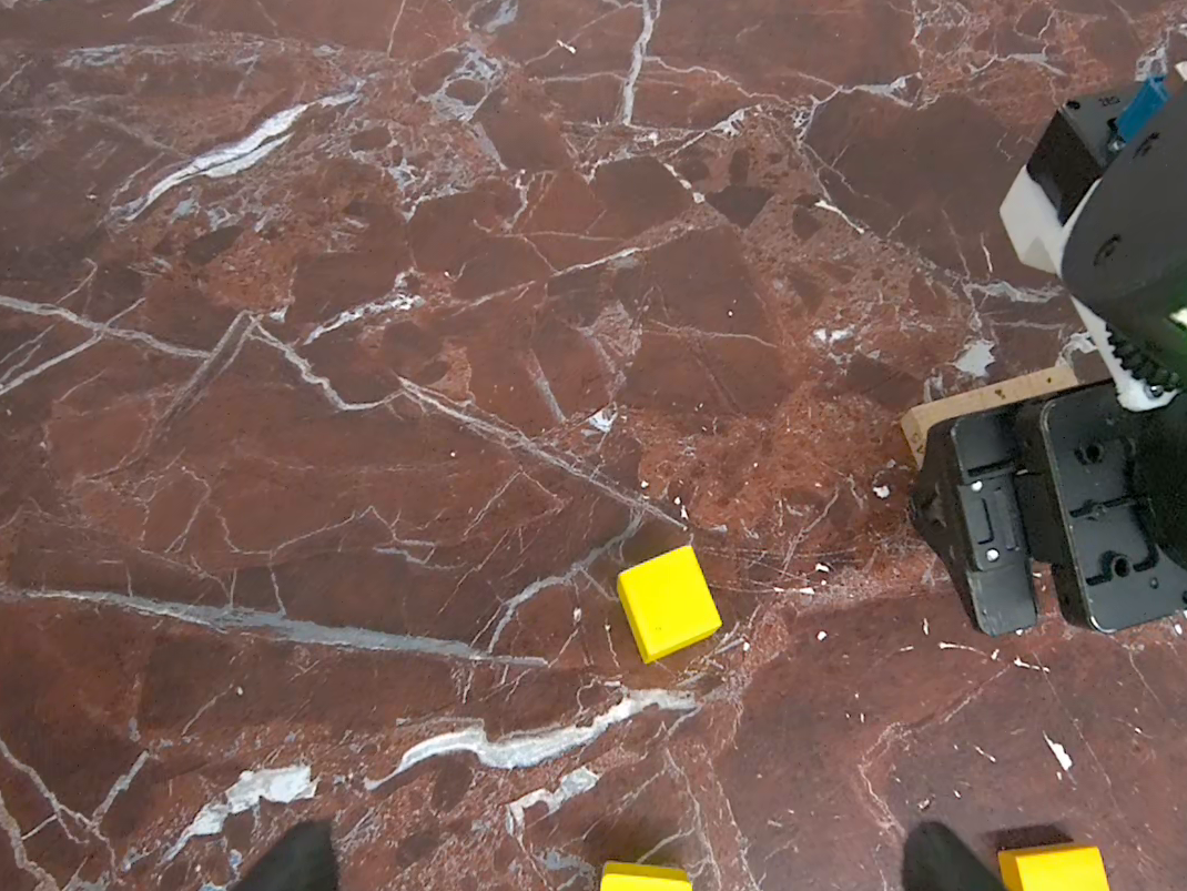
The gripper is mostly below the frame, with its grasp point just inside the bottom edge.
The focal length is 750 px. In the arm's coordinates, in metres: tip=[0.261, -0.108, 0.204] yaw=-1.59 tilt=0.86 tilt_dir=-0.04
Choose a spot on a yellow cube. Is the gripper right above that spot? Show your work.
Yellow cube: at (667, 597)
Going straight down, the gripper lands at: (610, 814)
Gap right in the image ≈ 0.021 m
Gap up in the image ≈ 0.068 m
Image right, in the arm's axes = (cos(yaw), sin(yaw)) = (cos(-1.59), sin(-1.59)) = (-0.019, -1.000)
Image up, in the arm's axes = (-sin(yaw), cos(yaw)) = (1.000, -0.019)
Move = gap right · image right + gap up · image up = 0.021 · (-0.019, -1.000) + 0.068 · (1.000, -0.019) = (0.068, -0.022) m
Goal = tip + move = (0.261, -0.108) + (0.068, -0.022) = (0.329, -0.130) m
Distance to move = √(0.068² + (-0.022)²) = 0.071 m
Lined up (within 0.02 m)? 0.071 ≥ 0.02, so no
